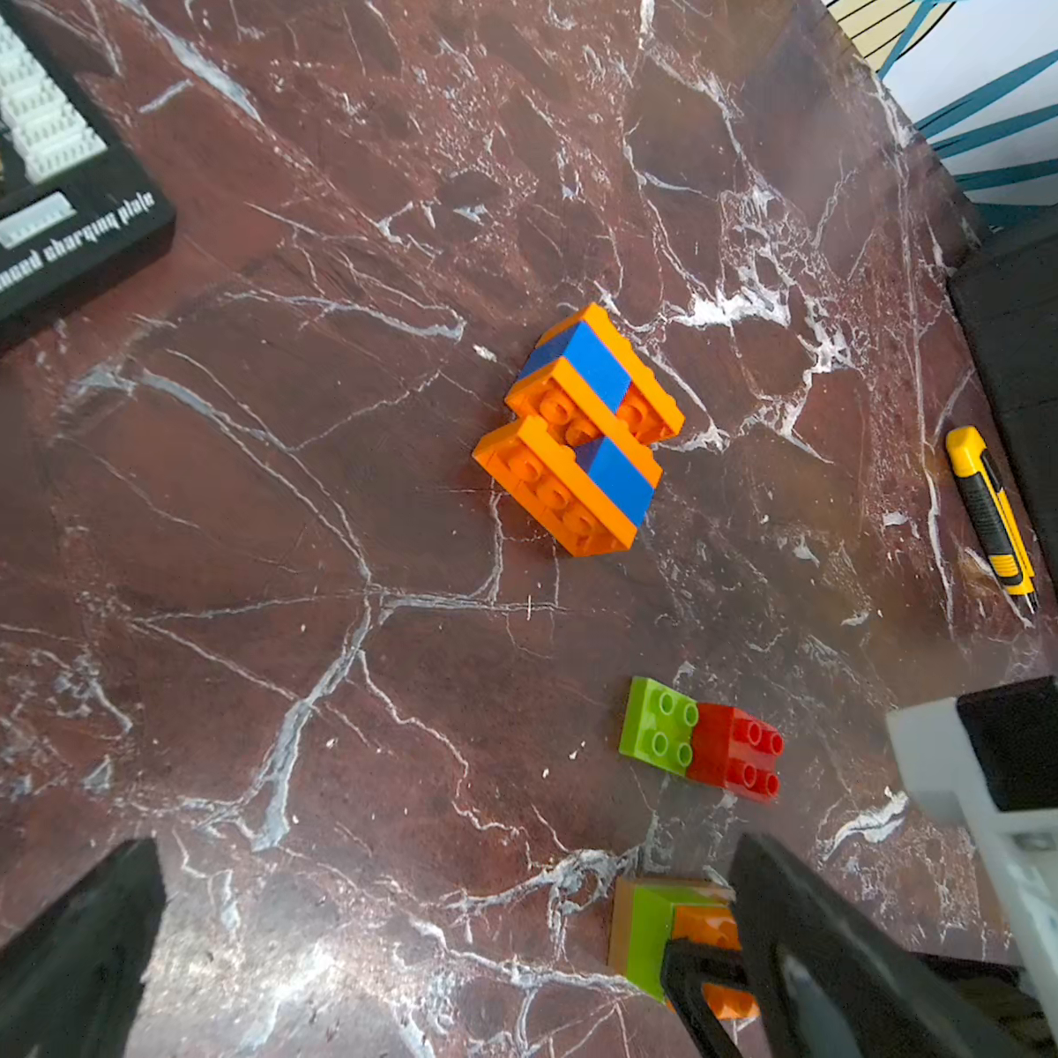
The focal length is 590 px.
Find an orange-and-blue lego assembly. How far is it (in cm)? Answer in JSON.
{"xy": [572, 460], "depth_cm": 21.9}
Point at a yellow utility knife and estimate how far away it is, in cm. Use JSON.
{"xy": [972, 465], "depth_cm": 44.1}
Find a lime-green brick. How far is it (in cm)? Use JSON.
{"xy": [660, 718], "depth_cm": 25.6}
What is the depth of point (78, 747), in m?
0.159
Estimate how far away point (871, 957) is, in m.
0.066
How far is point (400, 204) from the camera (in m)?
0.232
